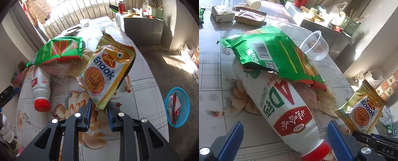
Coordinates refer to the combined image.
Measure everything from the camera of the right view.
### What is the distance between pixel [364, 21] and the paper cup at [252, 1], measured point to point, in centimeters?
109.8 cm

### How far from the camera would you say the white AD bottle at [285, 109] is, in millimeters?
171 mm

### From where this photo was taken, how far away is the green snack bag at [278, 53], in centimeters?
21.3 cm

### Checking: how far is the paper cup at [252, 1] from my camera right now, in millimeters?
570 mm

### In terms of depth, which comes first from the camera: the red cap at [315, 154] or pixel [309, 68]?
the red cap at [315, 154]

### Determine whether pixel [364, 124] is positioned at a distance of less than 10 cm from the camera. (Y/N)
N

